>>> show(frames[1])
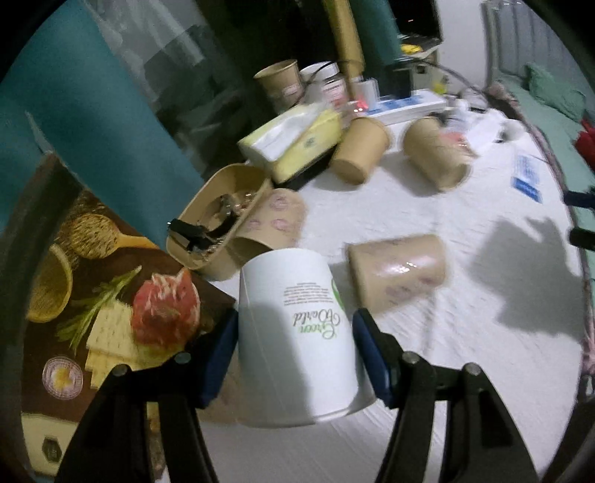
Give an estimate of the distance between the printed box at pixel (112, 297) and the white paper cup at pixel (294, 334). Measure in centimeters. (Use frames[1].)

About 15.1 centimetres.

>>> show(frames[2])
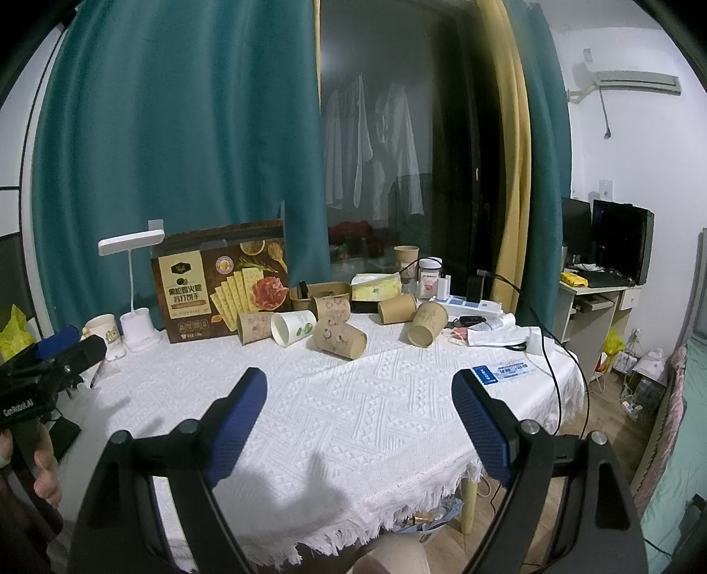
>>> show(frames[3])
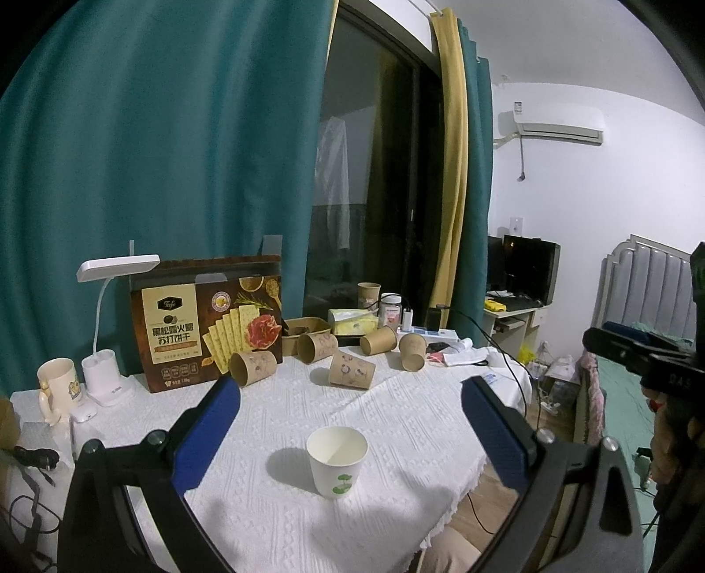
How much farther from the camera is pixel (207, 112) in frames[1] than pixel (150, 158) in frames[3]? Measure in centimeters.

30.5 centimetres.

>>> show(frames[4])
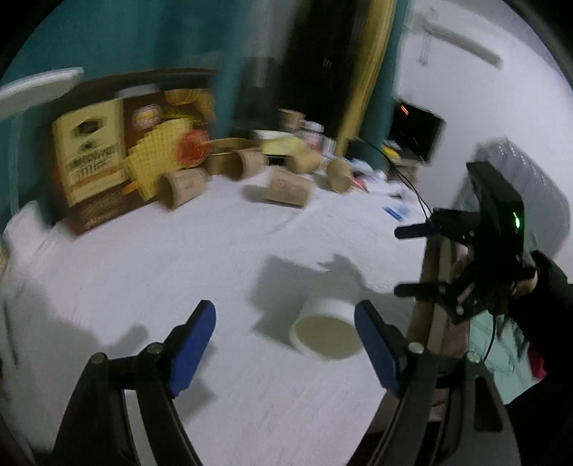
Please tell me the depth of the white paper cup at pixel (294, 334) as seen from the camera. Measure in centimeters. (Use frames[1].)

About 8.9 centimetres.

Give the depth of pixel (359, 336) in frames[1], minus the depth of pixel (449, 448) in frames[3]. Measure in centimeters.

-28.3 centimetres.

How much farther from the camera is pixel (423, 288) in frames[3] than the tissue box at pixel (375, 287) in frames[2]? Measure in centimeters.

65.7 centimetres.

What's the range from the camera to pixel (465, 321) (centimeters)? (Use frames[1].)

About 17.6 centimetres.

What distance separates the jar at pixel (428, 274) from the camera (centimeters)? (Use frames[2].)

About 75.0 centimetres.

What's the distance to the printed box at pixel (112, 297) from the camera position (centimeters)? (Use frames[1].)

About 13.5 centimetres.

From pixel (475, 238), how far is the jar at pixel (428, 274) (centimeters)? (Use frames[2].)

About 56.0 centimetres.

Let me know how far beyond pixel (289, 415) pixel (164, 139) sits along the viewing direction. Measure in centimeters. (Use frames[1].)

About 15.8 centimetres.

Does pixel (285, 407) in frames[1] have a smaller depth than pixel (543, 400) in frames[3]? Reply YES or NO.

YES.

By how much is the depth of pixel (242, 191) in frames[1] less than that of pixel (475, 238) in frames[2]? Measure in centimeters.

78.5 centimetres.

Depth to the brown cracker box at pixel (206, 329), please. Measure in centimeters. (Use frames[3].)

About 49.6 centimetres.

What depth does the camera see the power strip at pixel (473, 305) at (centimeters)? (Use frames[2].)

About 65.4 centimetres.

